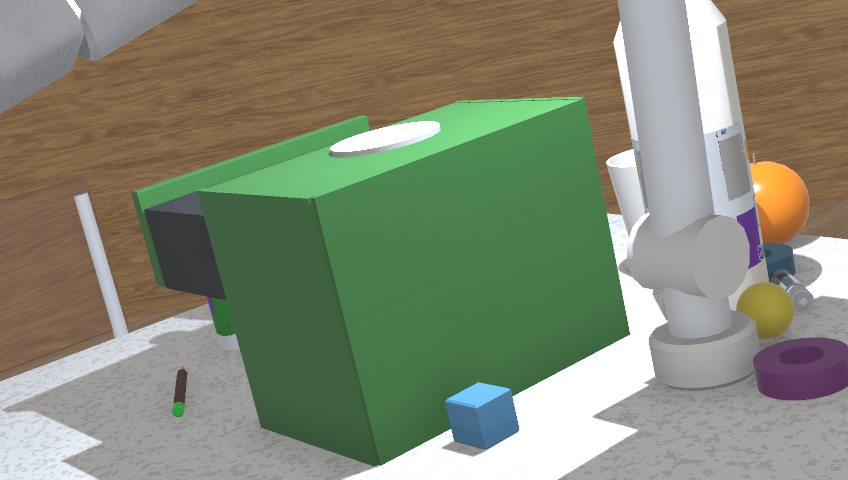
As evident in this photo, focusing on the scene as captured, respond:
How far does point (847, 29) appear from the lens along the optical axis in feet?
13.66

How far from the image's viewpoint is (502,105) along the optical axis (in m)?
1.09

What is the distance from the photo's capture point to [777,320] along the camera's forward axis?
984 mm

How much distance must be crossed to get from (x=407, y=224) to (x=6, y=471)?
420mm

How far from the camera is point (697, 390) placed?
940 millimetres

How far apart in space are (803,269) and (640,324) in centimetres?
15.9

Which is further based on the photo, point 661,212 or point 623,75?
point 623,75

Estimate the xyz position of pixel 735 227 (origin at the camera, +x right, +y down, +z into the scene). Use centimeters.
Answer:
(21.8, -0.9, 92.8)

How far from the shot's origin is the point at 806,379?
0.88 m

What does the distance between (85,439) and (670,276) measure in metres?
0.52

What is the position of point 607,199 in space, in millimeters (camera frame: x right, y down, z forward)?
(614, -136, 4450)

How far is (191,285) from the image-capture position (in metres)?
1.11

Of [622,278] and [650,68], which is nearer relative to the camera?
[650,68]

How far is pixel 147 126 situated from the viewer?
466.7 cm

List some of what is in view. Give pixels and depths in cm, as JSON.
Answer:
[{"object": "pencil", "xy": [180, 393], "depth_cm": 116.1}, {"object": "ball", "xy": [767, 308], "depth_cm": 98.3}]

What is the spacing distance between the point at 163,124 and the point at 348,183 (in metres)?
3.86

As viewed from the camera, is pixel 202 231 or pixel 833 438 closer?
pixel 833 438

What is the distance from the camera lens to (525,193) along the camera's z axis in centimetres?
100.3
